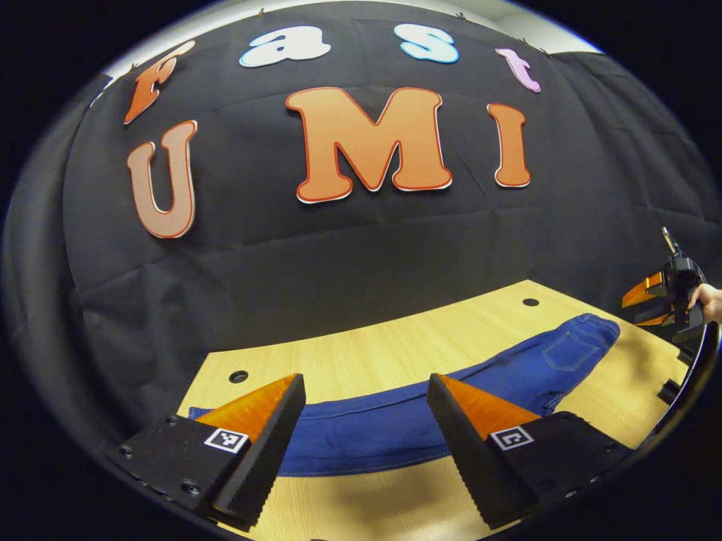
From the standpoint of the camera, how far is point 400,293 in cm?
66.9

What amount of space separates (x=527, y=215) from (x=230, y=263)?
2.858ft

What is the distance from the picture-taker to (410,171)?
53.0 cm

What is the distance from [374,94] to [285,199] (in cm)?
36.1

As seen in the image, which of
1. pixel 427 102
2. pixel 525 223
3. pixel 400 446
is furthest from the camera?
pixel 525 223

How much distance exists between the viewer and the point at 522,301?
646 mm

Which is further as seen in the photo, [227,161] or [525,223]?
[525,223]

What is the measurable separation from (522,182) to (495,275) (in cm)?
34.8

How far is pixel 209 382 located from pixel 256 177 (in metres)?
0.608

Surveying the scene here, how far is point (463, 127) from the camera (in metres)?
0.493

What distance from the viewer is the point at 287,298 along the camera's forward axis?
0.618 meters

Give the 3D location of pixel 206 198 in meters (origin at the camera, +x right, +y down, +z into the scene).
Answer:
(-0.368, -0.196, 0.476)

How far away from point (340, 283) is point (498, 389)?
0.463 metres

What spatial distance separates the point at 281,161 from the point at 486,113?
56.1 centimetres

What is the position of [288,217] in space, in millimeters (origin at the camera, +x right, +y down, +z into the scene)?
(-168, -139, 535)

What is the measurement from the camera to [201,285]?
0.557 meters

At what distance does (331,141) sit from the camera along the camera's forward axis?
0.471 m

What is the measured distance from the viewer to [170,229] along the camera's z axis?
476 mm

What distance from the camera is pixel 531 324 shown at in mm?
525

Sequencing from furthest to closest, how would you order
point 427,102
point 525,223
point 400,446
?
point 525,223 → point 427,102 → point 400,446

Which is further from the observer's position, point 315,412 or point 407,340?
point 407,340

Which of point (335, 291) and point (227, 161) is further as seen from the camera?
point (335, 291)

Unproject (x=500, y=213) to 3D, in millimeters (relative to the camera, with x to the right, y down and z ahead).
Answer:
(403, -191, 611)
